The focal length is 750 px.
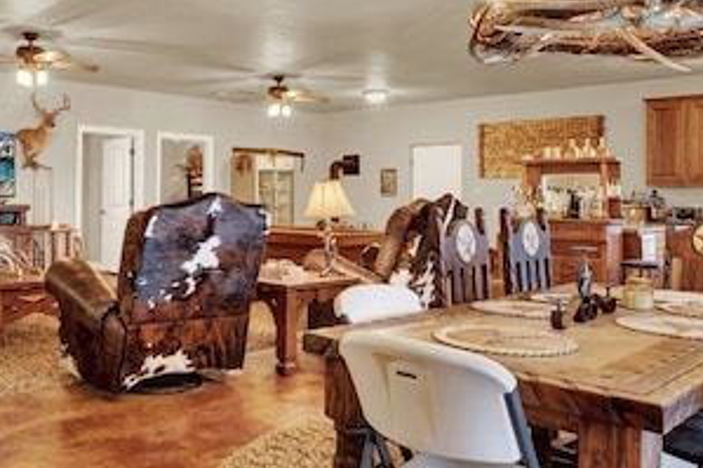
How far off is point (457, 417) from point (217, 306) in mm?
2626

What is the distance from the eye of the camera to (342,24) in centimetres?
586

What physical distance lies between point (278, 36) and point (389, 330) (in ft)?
14.6

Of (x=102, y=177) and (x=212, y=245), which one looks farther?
(x=102, y=177)

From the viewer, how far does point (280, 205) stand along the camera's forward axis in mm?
11341

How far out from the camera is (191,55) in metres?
6.96

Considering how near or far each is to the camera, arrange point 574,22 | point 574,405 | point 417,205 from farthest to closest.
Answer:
point 417,205 → point 574,22 → point 574,405

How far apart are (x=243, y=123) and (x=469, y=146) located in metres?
3.13

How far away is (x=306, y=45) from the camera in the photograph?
664cm

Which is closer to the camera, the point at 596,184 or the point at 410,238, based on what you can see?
the point at 410,238

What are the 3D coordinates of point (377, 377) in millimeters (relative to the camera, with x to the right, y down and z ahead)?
(48, 327, 1777)

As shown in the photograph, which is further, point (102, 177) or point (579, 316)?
point (102, 177)

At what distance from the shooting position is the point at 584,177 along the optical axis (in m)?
9.43

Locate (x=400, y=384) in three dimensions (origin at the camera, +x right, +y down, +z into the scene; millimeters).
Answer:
(98, 332, 1730)

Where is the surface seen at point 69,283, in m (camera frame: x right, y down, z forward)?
(-1.63, 0.29, 4.12)

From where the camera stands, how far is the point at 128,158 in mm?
9421

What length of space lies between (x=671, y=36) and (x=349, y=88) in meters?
6.21

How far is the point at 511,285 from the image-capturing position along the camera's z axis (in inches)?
145

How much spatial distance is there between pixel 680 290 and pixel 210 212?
2215mm

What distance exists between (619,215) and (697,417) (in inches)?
246

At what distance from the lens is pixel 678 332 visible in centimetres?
243

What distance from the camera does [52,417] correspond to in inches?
139

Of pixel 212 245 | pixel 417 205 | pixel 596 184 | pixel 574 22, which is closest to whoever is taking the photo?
pixel 574 22
